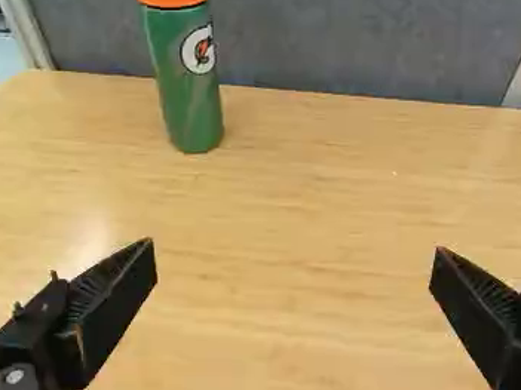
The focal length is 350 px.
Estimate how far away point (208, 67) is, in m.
0.418
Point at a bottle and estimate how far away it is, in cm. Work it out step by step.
Location: (187, 77)
Opposite edges: (152, 63), (216, 49)
Size in the image = sqrt((216 - 152)**2 + (63 - 49)**2) = 66 px
Physical size ~ 7.3 cm
Depth = focal length * physical size / size in the image = 350 * 7.3 / 66 = 38.7 cm
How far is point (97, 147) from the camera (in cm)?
48.5
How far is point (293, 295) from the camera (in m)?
0.330
